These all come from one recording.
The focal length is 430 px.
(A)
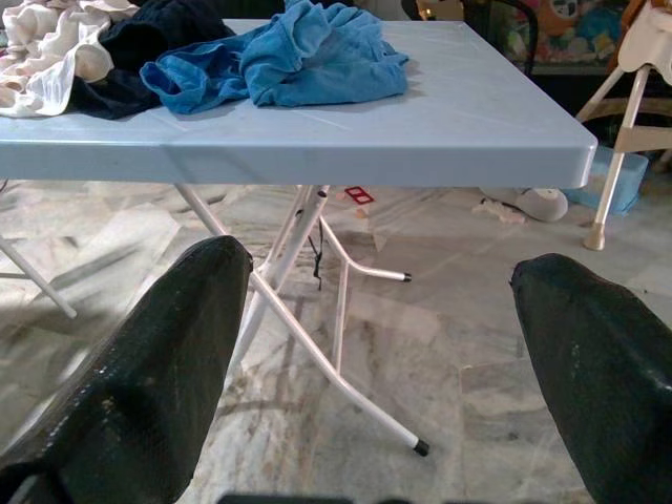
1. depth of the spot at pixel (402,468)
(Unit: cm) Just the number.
87.6
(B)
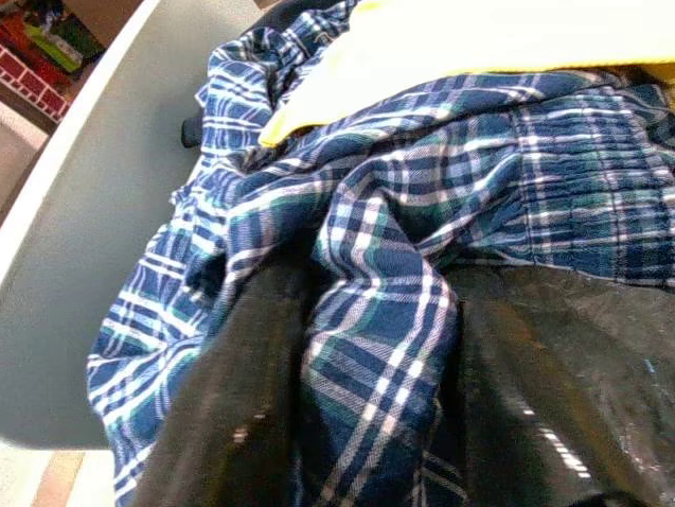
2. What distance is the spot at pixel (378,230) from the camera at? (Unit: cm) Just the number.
9.2
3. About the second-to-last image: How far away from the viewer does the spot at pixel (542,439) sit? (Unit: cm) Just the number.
92.0
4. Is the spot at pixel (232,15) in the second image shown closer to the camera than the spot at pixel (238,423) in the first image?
Yep.
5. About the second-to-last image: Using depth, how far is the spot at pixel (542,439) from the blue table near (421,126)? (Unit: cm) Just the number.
83.3
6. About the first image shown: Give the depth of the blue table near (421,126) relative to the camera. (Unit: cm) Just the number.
38.9
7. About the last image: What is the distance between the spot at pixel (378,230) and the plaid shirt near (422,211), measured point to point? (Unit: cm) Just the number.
2.0
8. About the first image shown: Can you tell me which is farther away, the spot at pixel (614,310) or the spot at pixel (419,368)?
spot at pixel (419,368)
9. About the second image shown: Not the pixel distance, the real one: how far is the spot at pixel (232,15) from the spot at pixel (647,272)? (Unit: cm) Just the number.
37.7
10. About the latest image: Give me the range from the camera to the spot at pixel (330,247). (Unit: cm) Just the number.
9.1
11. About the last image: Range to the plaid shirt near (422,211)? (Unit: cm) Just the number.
10.7
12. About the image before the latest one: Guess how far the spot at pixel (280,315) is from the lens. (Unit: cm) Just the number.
77.7
